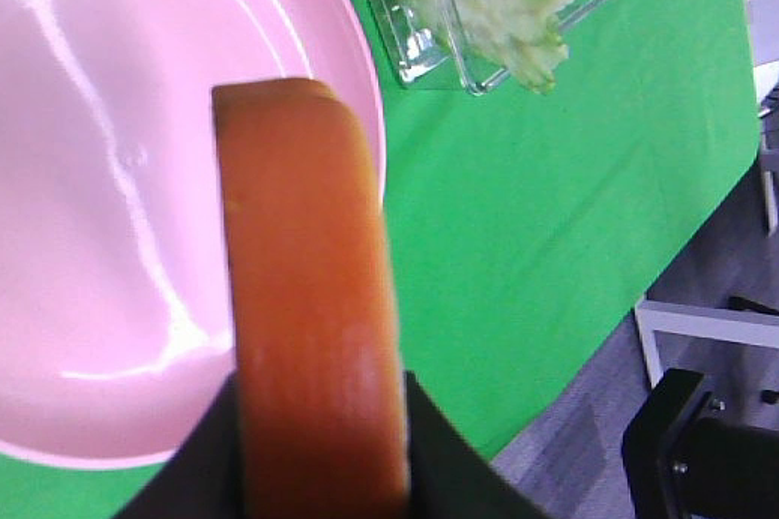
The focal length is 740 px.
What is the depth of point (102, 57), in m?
0.26
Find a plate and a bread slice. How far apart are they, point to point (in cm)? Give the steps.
Plate: pixel (33, 278), depth ≈ 24.5 cm
Bread slice: pixel (312, 296), depth ≈ 8.2 cm
Gap in the image plane ≈ 9.3 cm
Depth gap = 24.5 − 8.2 = 16.3 cm
Distance = √(gap in the image plane² + depth gap²) = √(9.3² + 16.3²) = 18.8 cm
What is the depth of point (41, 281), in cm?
24.7
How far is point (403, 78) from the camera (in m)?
0.37
